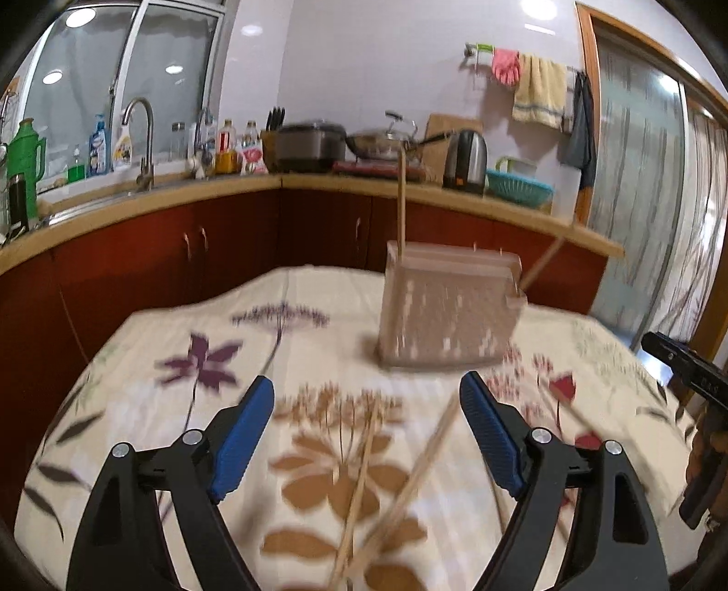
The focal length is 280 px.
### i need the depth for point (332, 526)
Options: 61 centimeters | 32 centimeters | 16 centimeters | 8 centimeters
16 centimeters

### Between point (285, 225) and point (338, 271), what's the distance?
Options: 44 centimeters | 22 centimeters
44 centimeters

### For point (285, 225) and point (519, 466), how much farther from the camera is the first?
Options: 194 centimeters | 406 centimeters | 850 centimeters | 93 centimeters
93 centimeters

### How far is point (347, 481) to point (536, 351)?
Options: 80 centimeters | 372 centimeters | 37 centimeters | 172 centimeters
37 centimeters

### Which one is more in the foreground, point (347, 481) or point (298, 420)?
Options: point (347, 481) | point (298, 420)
point (347, 481)

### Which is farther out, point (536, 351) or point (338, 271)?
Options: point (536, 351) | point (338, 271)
point (338, 271)

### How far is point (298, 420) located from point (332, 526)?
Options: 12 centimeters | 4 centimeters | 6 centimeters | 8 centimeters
12 centimeters

